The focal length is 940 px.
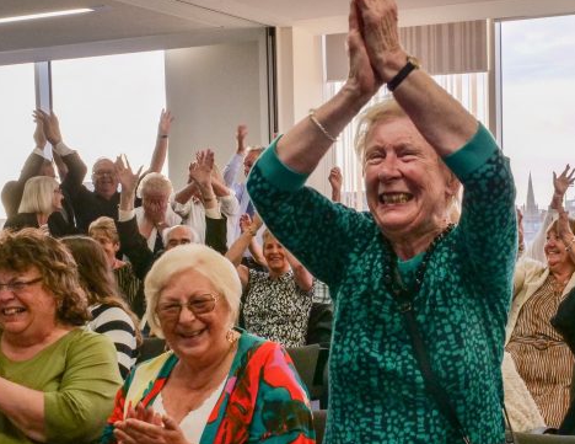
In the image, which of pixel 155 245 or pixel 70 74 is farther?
pixel 70 74

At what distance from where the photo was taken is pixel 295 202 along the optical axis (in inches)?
58.8

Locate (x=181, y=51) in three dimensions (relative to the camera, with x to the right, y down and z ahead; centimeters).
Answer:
(-109, -175, 965)

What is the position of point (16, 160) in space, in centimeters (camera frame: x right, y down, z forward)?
(-202, -46, 702)

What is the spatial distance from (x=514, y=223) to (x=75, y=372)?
171 centimetres

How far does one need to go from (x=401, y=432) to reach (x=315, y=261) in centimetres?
31

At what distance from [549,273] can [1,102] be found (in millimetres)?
4593

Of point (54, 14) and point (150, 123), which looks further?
point (150, 123)

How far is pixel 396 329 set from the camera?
55.0 inches

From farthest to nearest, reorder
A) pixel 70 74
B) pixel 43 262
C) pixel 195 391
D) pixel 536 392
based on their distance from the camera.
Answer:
pixel 70 74, pixel 536 392, pixel 43 262, pixel 195 391

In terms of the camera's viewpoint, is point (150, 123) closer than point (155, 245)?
No

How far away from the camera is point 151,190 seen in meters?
6.22

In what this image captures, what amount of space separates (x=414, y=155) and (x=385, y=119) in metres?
0.08

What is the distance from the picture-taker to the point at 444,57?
9.31 meters

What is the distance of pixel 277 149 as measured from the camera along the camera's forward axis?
4.80 ft

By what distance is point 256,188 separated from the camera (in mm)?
1487

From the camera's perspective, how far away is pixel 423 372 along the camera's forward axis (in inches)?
53.4

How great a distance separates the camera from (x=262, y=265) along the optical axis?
6.02m

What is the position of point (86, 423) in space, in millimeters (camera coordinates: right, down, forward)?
(-556, 558, 2608)

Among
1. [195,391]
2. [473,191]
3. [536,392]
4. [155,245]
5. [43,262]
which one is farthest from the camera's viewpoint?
[155,245]

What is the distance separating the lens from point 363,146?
1490 mm

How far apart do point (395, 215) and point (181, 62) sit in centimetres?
847

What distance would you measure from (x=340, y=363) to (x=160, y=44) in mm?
8114
